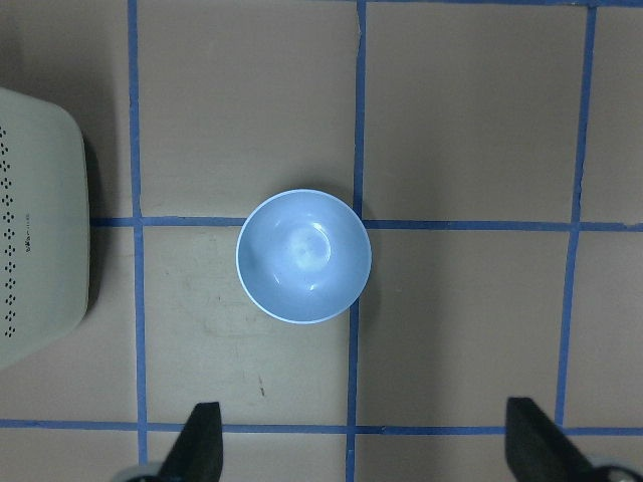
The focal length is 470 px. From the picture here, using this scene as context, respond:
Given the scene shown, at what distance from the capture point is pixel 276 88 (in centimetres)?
48.9

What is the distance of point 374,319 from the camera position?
53.2 centimetres

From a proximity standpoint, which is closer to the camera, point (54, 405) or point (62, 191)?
point (62, 191)

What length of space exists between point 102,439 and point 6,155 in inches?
13.69

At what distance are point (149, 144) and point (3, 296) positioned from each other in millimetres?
206

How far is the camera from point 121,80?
486mm

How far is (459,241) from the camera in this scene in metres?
0.517

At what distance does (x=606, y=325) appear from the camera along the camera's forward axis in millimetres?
533

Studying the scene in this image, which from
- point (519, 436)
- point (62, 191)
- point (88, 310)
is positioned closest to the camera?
point (519, 436)

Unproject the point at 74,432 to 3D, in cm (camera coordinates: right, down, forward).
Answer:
(-29.4, 22.2, 54.0)

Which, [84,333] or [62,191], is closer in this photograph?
[62,191]

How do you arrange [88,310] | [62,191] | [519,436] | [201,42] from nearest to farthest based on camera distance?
1. [519,436]
2. [62,191]
3. [201,42]
4. [88,310]

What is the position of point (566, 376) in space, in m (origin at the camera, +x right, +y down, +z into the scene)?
(0.274, 0.158, 0.543)

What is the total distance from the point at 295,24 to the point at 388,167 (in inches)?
6.84

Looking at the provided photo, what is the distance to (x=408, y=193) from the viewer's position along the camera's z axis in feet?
1.671

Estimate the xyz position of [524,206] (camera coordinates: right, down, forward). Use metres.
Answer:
(0.212, -0.036, 0.510)

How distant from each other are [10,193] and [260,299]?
0.235m

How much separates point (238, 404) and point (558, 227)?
411mm

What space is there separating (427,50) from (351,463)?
47.0 cm

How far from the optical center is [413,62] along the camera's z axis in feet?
1.594

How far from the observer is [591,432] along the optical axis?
55.4cm

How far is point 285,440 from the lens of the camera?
54.4 centimetres
